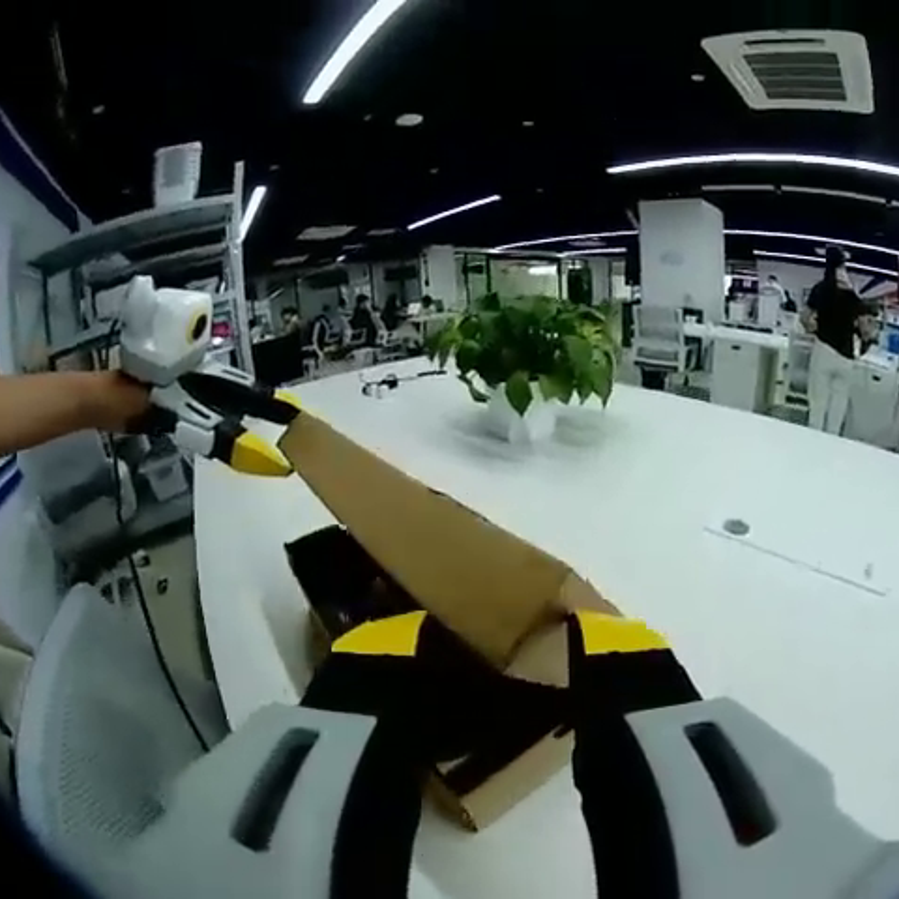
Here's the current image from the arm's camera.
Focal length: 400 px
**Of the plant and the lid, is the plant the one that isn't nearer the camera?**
yes

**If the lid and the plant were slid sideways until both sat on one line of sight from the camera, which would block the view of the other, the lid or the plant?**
the lid

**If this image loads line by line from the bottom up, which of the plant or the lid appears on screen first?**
the lid

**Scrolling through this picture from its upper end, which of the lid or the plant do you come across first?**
the plant

